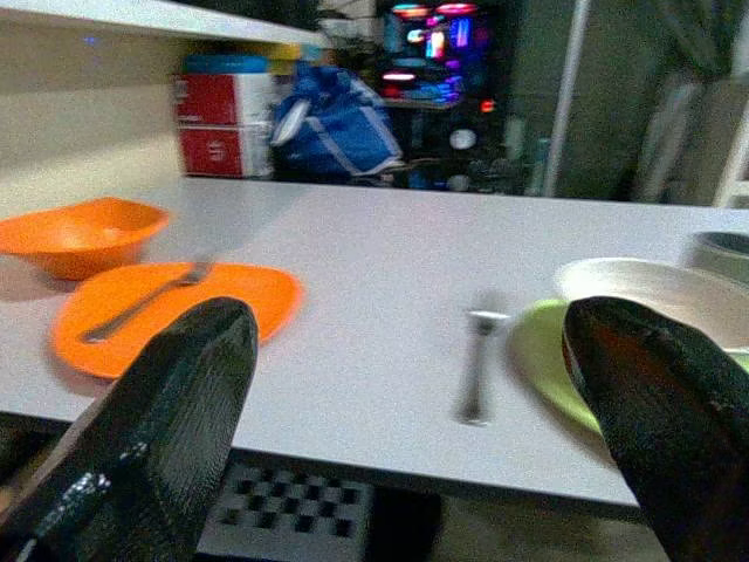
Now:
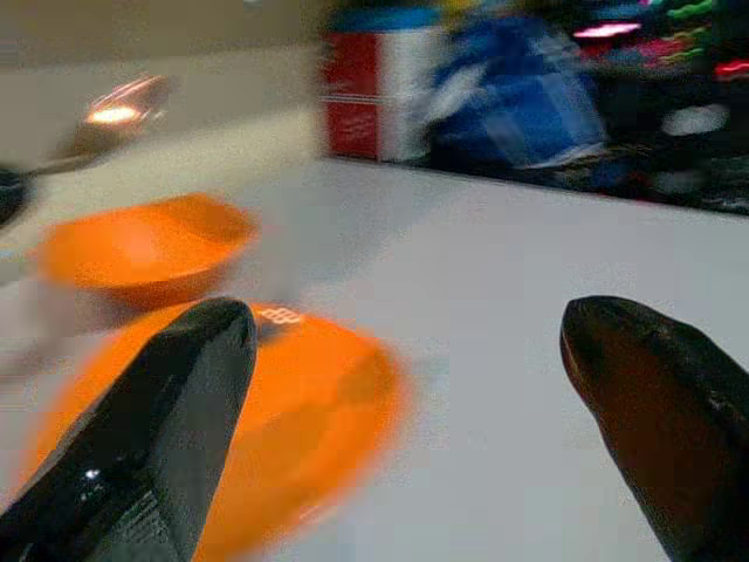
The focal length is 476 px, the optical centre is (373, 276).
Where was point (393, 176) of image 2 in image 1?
[253, 186]
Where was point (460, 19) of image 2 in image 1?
[290, 66]
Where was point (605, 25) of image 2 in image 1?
[402, 71]
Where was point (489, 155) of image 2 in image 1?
[326, 168]
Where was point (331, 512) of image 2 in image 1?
[272, 336]
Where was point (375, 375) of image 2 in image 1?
[279, 282]
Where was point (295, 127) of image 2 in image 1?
[162, 151]
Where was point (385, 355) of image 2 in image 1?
[282, 273]
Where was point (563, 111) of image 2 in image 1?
[374, 133]
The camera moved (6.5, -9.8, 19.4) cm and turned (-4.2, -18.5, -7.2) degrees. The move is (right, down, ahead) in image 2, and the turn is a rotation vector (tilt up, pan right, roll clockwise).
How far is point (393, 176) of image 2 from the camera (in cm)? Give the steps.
In image 1: (253, 186)
Lens distortion: small
Corrected for the turn = (253, 186) rotated by (4.2, 18.5, 7.2) degrees = (422, 147)
Shift in x = 422 − 393 = 29 px
Pixels from centre = 422 − 373 = 49 px
Depth = (focal length × move right − pixels from centre × move ahead) / shift = (476 × 6.5 − 49 × 19.4) / 29 = (3094 − 950.6) / 29 = 2143.4 / 29 = 73.9 cm
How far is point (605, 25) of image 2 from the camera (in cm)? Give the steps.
In image 1: (402, 71)
Lens distortion: small
Corrected for the turn = (402, 71) rotated by (4.2, 18.5, 7.2) degrees = (602, 24)
Shift in x = 602 − 605 = -3 px, too small to triangulate
Depth by eye ≈ 101.7 cm
